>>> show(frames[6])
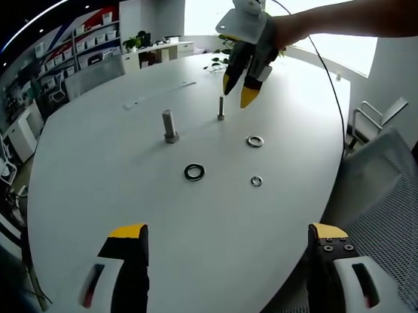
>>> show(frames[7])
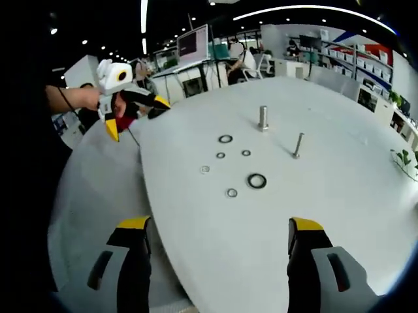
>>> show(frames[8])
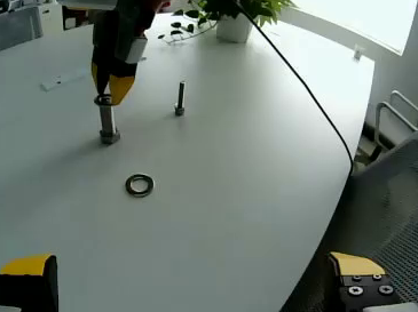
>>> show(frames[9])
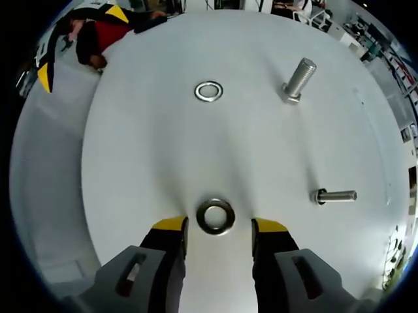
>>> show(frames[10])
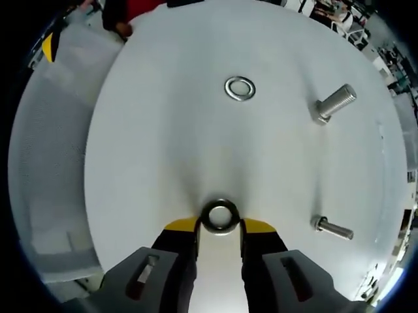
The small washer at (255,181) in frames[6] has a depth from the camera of 24.6 cm.
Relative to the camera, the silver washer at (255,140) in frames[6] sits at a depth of 31.7 cm.
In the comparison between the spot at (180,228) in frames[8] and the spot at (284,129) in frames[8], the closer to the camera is the spot at (180,228) in frames[8].
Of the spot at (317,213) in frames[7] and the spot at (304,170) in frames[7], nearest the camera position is the spot at (317,213) in frames[7].
